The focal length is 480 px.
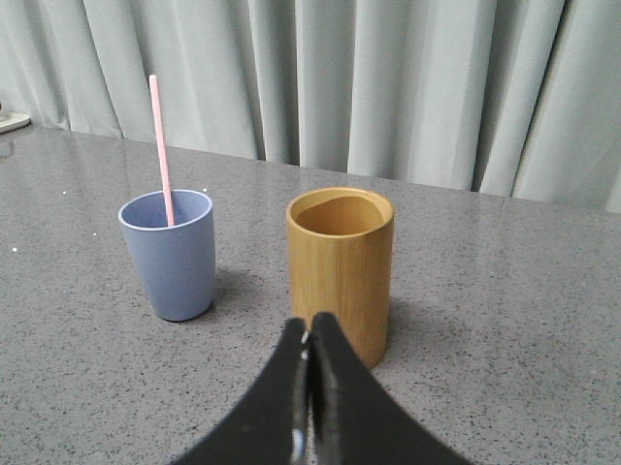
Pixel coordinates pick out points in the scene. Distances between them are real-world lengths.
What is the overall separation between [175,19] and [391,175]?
427 millimetres

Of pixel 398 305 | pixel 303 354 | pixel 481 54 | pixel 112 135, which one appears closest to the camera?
pixel 303 354

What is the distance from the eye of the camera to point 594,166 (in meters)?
0.625

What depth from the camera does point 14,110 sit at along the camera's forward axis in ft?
3.410

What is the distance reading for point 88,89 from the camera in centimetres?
89.4

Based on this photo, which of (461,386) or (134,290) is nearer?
(461,386)

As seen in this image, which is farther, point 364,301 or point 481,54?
point 481,54

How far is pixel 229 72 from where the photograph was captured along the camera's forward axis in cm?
76.5

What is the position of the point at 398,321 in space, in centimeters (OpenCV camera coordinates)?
(8.2, 9.1, 43.4)

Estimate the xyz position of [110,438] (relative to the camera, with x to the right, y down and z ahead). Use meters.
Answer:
(-0.136, 0.150, 0.332)

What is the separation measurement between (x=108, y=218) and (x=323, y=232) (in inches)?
14.27

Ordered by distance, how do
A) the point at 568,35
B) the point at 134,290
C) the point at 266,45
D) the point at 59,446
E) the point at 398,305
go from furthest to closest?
the point at 266,45 > the point at 568,35 > the point at 134,290 > the point at 398,305 > the point at 59,446

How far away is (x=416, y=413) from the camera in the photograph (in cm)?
34.5

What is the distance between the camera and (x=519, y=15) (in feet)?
1.900

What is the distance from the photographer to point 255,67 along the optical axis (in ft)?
2.464

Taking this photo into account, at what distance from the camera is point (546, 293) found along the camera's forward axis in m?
0.468

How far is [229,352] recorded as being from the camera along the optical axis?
15.90 inches

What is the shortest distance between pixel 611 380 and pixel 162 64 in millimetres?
775

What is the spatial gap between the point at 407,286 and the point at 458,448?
0.601ft

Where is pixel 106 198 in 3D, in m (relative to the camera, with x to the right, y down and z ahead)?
(-0.287, -0.033, 0.686)

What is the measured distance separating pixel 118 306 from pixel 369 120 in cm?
43.4

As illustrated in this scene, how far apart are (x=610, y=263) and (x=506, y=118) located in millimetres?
220

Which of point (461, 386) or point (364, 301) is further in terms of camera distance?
point (461, 386)
